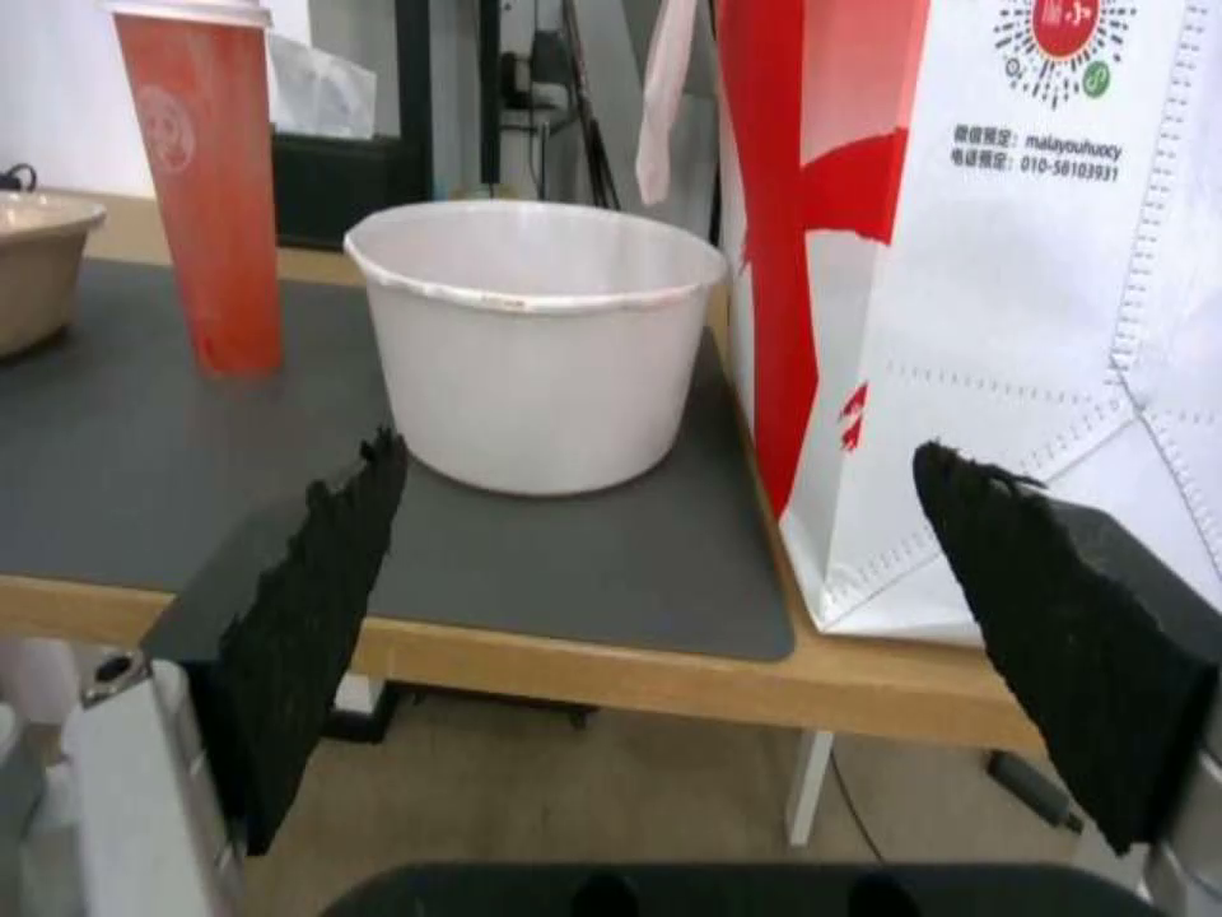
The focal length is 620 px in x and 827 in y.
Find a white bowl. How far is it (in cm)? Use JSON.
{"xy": [536, 326], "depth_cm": 30.1}
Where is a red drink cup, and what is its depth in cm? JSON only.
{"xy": [192, 55], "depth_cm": 35.9}
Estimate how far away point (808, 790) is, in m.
1.101
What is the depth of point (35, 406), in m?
0.387
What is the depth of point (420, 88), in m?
0.946
